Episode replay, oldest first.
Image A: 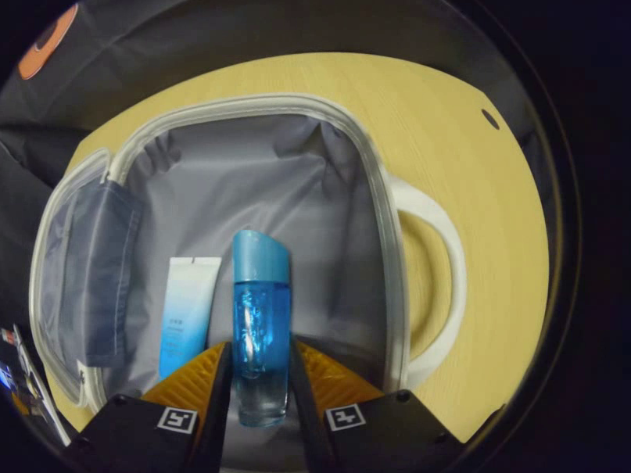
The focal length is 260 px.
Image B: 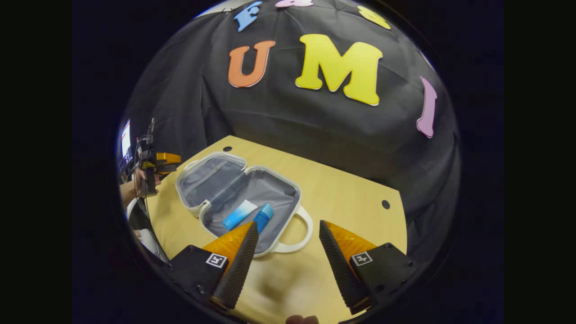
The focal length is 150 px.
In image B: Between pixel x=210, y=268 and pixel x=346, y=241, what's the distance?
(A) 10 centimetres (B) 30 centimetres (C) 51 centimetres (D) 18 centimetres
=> (A) 10 centimetres
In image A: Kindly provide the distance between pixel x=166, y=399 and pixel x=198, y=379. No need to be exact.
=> 2 centimetres
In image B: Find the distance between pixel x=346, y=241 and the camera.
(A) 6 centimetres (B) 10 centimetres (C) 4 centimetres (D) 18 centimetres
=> (B) 10 centimetres
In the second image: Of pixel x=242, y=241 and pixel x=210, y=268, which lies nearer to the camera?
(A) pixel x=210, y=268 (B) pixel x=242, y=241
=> (A) pixel x=210, y=268
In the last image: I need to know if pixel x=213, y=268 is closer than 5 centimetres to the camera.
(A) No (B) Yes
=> (A) No
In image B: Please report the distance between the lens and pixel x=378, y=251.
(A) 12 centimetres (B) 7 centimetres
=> (B) 7 centimetres
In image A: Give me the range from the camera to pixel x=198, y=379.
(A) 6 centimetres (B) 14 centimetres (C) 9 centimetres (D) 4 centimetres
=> (C) 9 centimetres
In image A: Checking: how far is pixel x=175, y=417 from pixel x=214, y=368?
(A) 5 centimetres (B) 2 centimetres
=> (A) 5 centimetres
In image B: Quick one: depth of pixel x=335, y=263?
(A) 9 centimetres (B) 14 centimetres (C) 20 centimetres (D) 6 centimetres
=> (A) 9 centimetres
